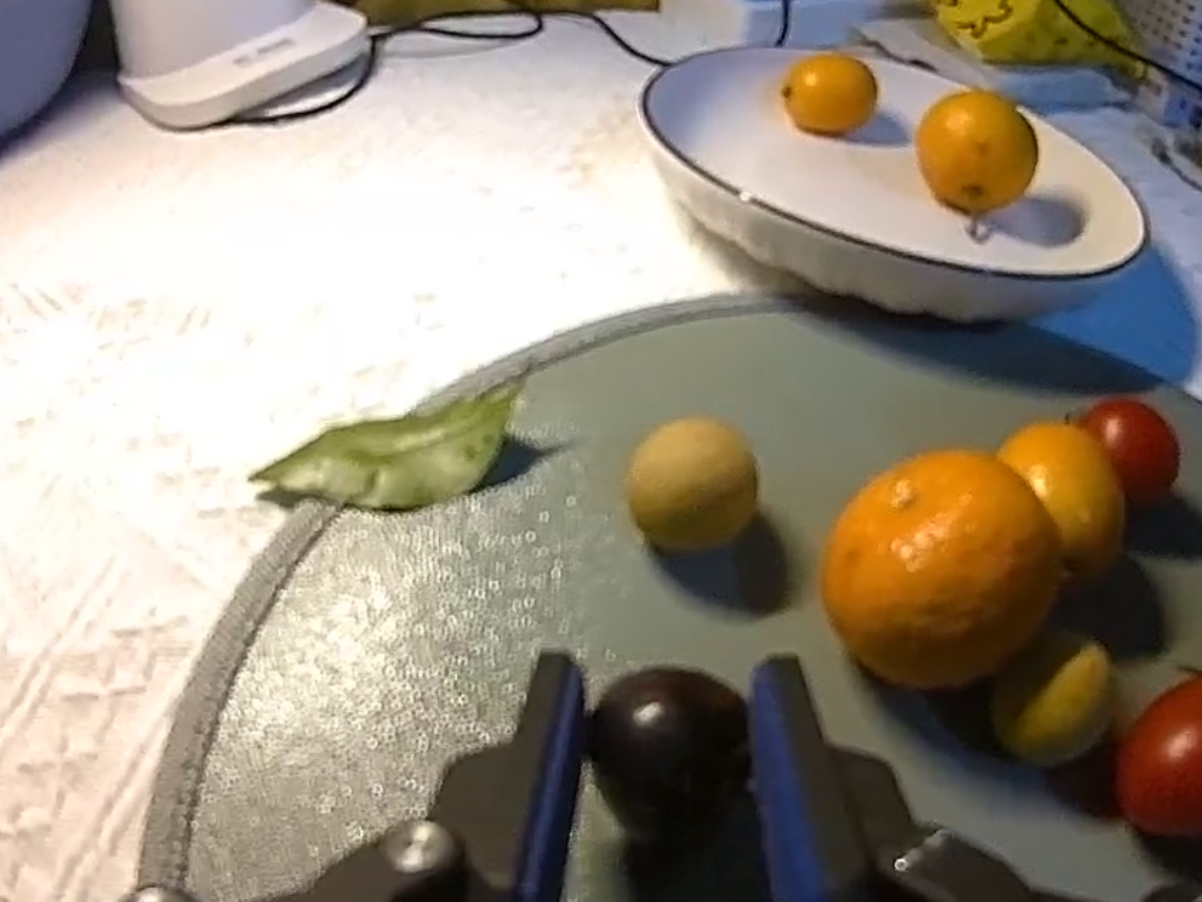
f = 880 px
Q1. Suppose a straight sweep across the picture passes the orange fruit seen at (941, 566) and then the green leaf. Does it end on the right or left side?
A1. left

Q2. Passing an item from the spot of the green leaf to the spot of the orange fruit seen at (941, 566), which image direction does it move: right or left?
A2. right

